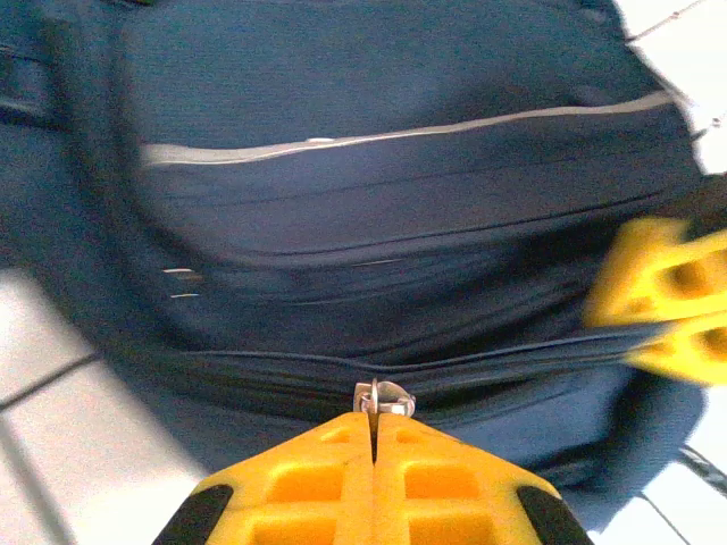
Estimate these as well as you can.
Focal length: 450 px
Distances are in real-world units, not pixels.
* **pixel (x=481, y=116) → pixel (x=465, y=408) length:** 152 mm
* **d(pixel (x=18, y=24), pixel (x=247, y=187)):** 126 mm
* **depth of pixel (x=631, y=451):** 138 mm
* **real distance pixel (x=631, y=451) to pixel (x=85, y=451):** 194 mm
* **camera proximity pixel (x=465, y=408) vs pixel (x=384, y=283):** Pixel (x=465, y=408)
* **pixel (x=247, y=187) distance from viewpoint:** 174 mm
* **pixel (x=85, y=451) distance from lens:** 173 mm
* **viewer distance to pixel (x=18, y=24):** 189 mm
